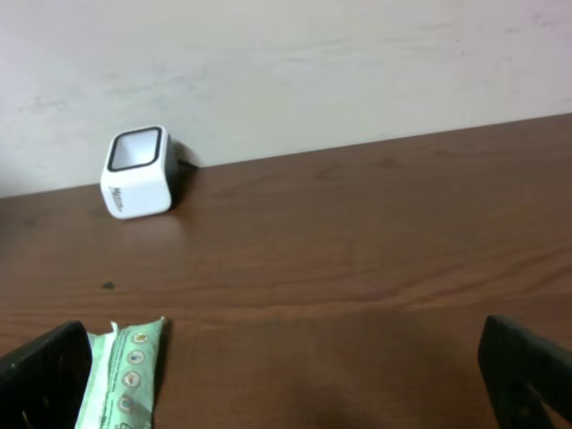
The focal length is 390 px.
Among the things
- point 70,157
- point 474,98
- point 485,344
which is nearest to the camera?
point 485,344

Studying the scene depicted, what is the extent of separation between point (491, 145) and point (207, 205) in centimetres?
38.8

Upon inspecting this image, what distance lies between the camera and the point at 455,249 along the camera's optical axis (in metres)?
0.359

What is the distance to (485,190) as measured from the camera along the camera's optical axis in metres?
0.433

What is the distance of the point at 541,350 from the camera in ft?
0.247

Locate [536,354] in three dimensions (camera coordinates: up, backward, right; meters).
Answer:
(-0.027, -0.076, 0.049)

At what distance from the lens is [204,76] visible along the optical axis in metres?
0.554

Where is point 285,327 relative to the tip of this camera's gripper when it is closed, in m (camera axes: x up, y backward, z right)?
(-0.057, -0.221, 0.001)

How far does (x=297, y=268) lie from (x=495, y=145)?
336 mm

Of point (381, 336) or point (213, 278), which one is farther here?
point (213, 278)

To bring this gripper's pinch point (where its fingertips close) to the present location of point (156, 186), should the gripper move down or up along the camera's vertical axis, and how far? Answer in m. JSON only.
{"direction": "up", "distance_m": 0.070}

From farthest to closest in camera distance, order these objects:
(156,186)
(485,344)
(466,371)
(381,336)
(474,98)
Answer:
(474,98), (156,186), (381,336), (466,371), (485,344)

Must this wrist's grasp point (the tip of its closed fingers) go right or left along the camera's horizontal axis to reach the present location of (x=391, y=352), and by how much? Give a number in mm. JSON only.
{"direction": "right", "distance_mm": 77}

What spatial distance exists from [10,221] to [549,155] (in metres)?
0.763

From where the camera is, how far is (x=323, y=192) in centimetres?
49.1

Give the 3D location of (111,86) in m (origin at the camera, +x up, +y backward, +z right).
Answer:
(0.190, -0.565, -0.259)

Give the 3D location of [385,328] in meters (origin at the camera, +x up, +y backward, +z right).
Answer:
(-0.087, -0.297, 0.076)

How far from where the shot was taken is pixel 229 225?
0.463 meters

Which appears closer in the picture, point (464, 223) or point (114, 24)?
point (464, 223)

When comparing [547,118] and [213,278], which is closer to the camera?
[213,278]

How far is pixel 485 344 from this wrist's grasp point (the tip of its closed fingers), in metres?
0.051

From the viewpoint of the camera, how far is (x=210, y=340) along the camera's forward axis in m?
0.316

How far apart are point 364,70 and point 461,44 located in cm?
13.2

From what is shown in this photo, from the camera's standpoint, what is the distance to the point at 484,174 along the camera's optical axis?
46.1 cm

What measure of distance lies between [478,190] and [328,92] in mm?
249

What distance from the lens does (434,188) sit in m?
0.454

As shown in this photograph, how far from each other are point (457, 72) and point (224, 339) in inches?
18.66
